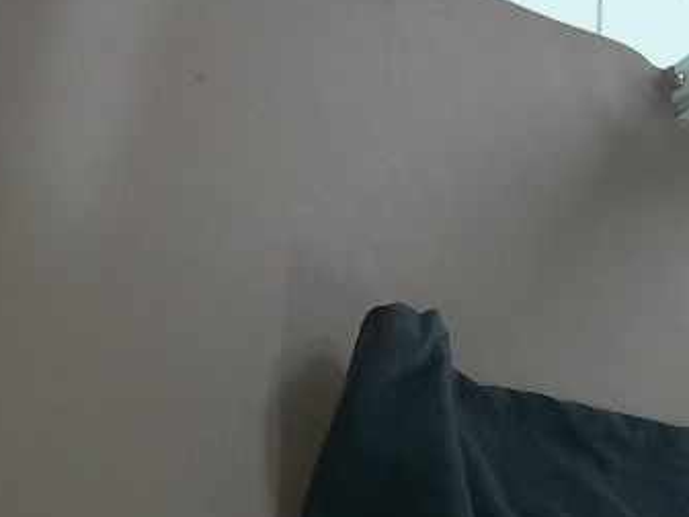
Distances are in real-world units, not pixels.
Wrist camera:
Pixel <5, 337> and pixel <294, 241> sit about 12.6 centimetres from each other.
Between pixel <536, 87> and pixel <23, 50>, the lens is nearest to pixel <23, 50>.
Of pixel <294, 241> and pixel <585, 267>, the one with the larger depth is pixel <585, 267>.
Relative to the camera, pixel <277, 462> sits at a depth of 35.8 centimetres.
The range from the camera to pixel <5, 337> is 32.4 centimetres.
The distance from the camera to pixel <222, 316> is 36.7 centimetres.
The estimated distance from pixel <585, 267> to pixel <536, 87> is 9.6 centimetres.
